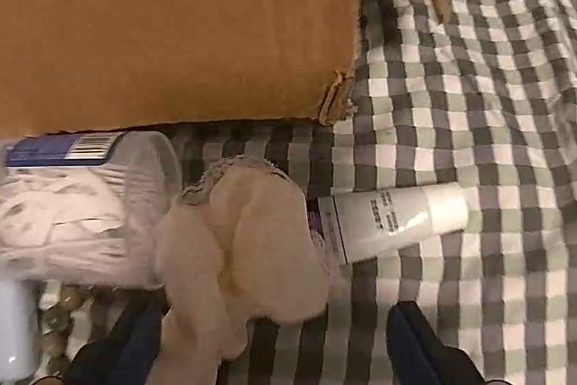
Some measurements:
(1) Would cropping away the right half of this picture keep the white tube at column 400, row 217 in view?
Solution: No.
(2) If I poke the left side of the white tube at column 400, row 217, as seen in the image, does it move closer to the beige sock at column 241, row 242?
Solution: No.
